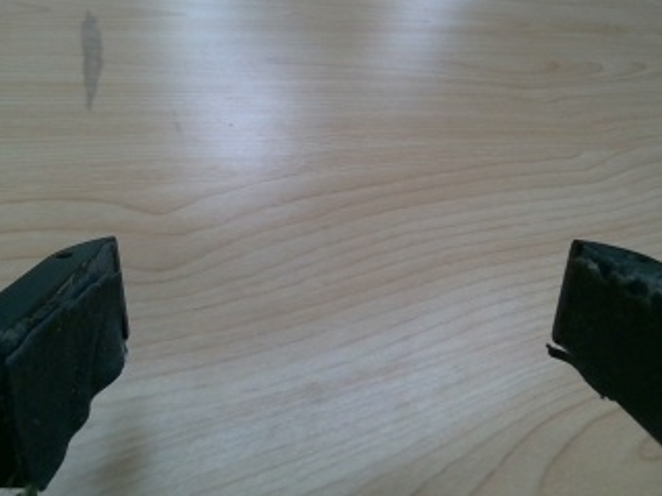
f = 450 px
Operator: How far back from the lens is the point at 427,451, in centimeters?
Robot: About 12.3 centimeters.
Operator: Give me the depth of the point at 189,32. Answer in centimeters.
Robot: About 24.2 centimeters.
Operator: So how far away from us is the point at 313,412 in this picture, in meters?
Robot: About 0.122 meters.
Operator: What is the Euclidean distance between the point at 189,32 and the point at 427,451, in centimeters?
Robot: About 23.6 centimeters.
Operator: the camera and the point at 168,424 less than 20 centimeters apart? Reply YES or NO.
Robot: YES.
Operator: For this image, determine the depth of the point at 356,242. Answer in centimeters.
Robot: About 16.7 centimeters.
